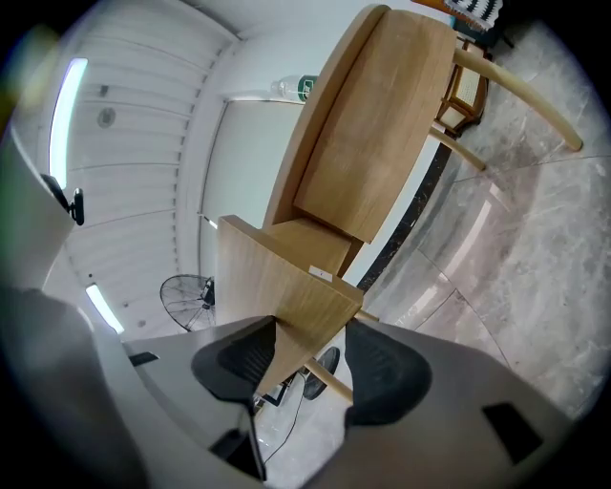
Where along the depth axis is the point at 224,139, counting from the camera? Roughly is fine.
That's 66 inches.

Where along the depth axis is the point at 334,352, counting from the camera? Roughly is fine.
That's 33 inches.

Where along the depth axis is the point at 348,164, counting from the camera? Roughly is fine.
That's 6 inches.

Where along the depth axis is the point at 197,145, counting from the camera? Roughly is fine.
That's 65 inches.

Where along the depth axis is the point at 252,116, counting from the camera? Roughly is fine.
That's 56 inches.

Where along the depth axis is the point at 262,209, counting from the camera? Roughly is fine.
That's 67 inches.

